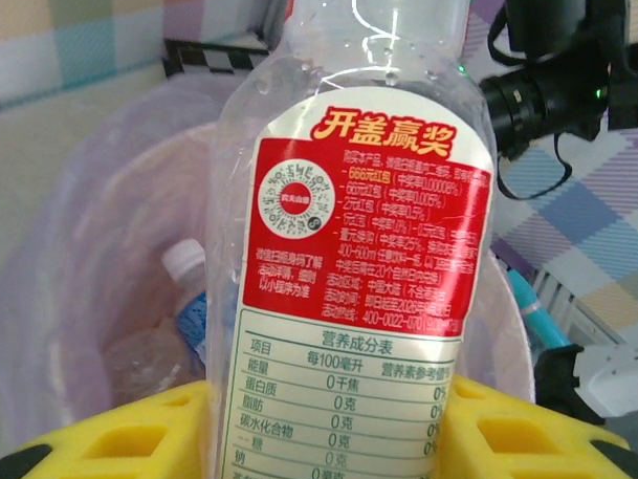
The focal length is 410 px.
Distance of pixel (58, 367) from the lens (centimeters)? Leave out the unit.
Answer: 15.0
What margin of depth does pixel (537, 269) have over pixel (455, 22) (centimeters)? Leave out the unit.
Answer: 70.8
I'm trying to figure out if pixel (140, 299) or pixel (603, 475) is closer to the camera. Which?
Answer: pixel (603, 475)
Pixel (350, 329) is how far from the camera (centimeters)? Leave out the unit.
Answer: 6.7
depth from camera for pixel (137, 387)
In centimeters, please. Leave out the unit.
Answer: 25.1
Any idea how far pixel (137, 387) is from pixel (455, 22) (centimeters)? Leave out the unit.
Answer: 25.9
